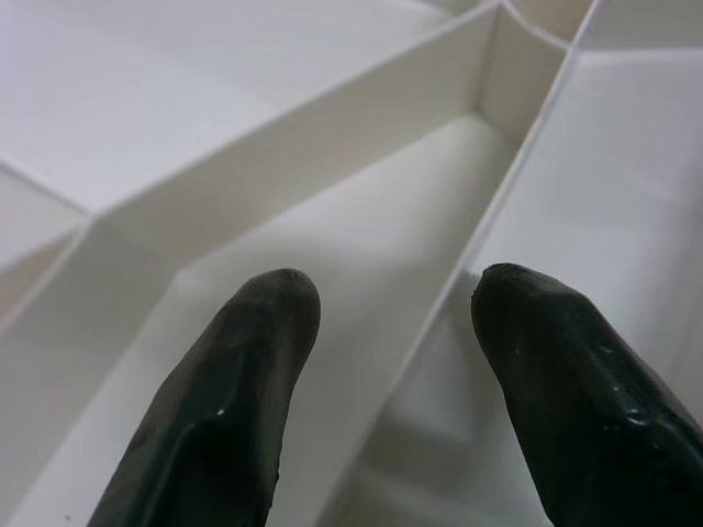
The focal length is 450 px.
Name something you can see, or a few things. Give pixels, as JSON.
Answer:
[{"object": "thin rib", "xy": [439, 309]}]

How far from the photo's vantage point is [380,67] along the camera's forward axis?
122 millimetres

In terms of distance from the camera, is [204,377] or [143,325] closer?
[204,377]

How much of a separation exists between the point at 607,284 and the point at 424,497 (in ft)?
0.226

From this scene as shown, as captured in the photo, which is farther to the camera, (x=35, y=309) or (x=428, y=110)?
(x=428, y=110)

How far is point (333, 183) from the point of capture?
13.7 cm

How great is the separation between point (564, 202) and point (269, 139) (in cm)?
8.0

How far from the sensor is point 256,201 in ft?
0.426

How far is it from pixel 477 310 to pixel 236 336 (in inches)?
2.03

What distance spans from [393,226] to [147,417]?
3.37 inches

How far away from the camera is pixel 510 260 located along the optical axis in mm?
114

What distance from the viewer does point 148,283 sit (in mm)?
122

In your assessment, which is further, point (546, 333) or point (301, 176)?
point (301, 176)

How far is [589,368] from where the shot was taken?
0.203ft

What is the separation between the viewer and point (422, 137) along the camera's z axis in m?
0.141

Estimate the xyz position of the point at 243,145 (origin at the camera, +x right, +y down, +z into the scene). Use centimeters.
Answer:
(-3.1, -2.9, 11.7)

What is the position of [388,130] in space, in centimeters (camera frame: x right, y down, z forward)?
(0.9, -3.8, 13.5)

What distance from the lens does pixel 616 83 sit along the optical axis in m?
0.131
